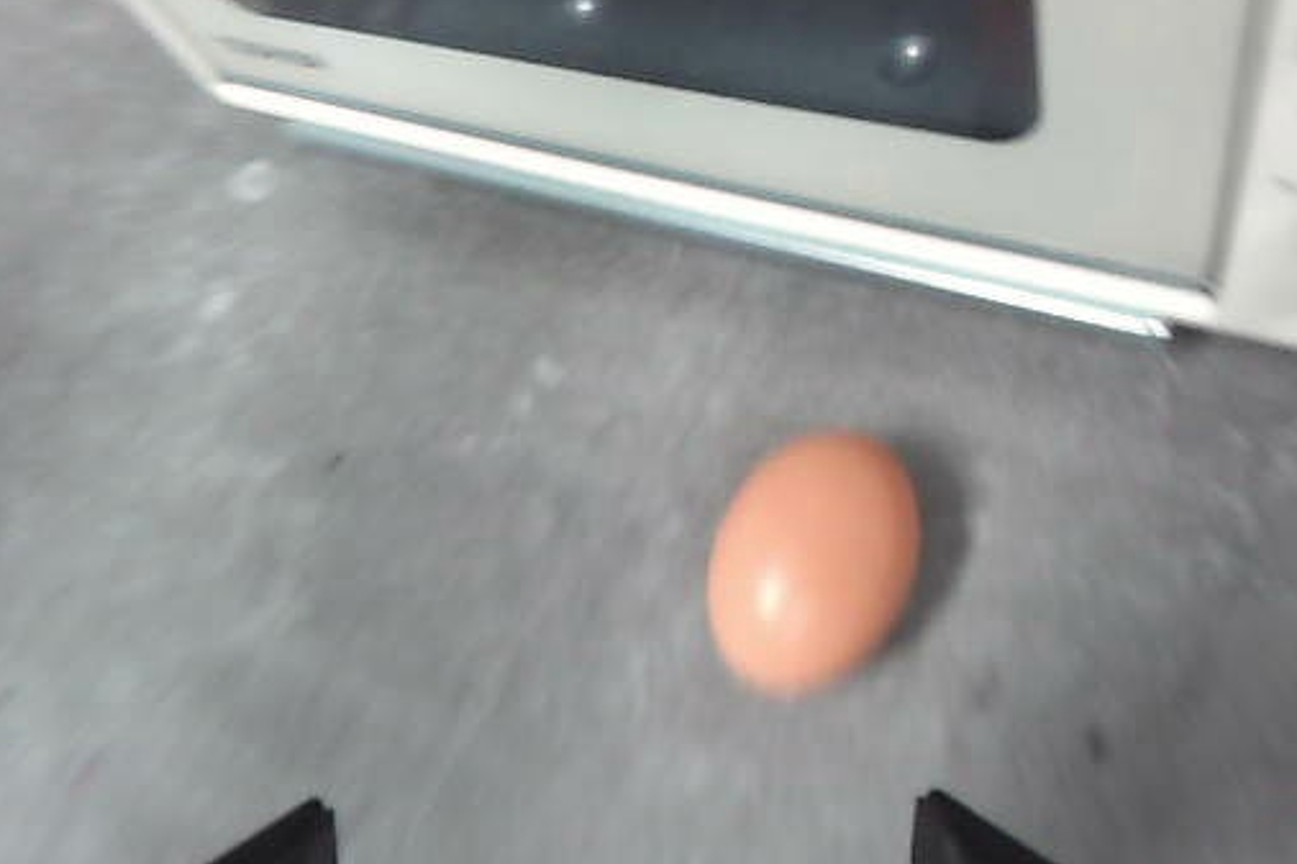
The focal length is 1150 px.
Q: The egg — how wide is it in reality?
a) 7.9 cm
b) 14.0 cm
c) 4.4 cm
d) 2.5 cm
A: c
